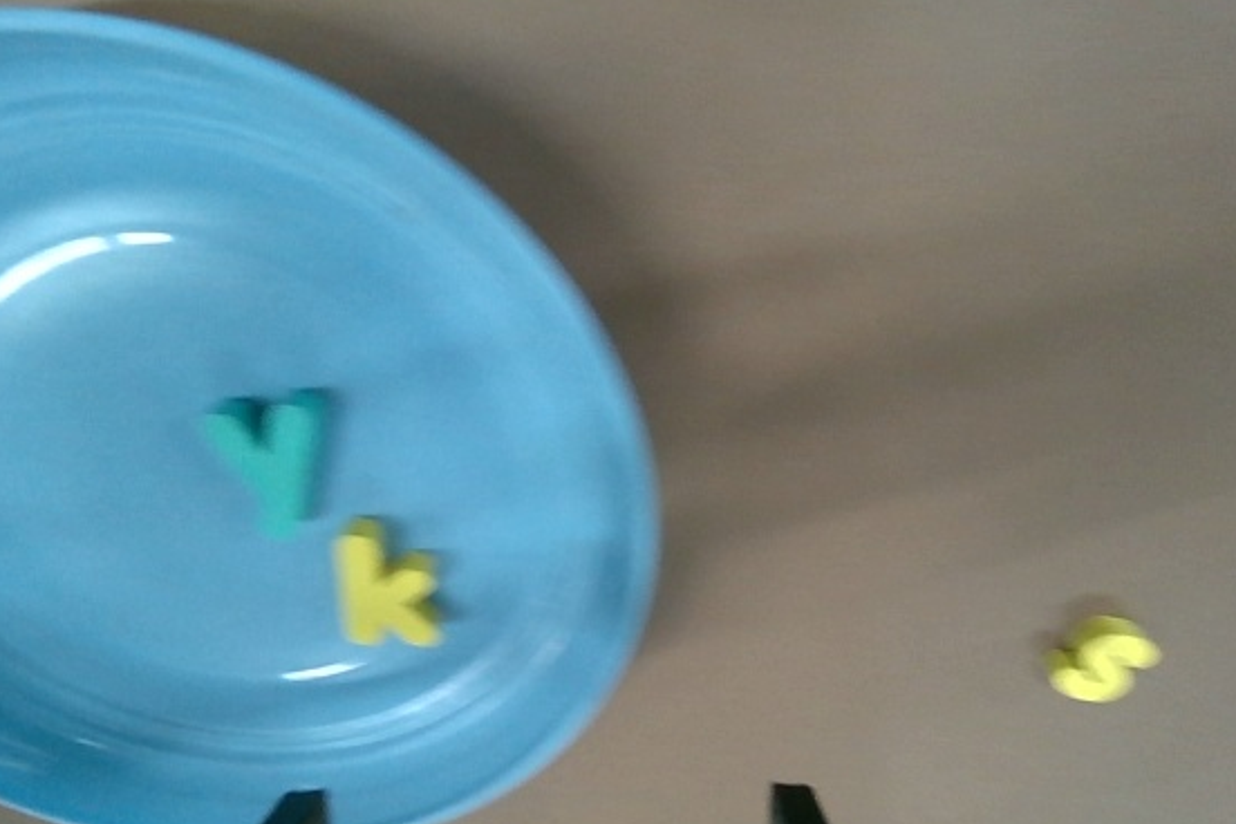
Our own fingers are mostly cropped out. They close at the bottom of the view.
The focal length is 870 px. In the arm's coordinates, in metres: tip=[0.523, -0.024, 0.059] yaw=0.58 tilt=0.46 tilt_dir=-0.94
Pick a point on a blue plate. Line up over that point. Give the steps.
Blue plate: pixel (534, 388)
Where the gripper would land: (557, 635)
Offset right in the image ≈ -0.002 m
Offset up in the image ≈ 0.062 m
Image right, in the arm's axes = (cos(yaw), sin(yaw)) = (cos(0.58), sin(0.58)) = (0.836, 0.548)
Image up, in the arm's axes = (-sin(yaw), cos(yaw)) = (-0.548, 0.836)
Move = offset right × image right + offset up × image up = -0.002 × (0.836, 0.548) + 0.062 × (-0.548, 0.836) = (-0.036, 0.051) m
Goal = tip + move = (0.523, -0.024) + (-0.036, 0.051) = (0.487, 0.027) m
Length of the move = √((-0.036)² + 0.051²) = 0.062 m
Lined up already (within 0.02 m)? 0.062 ≥ 0.02, so no
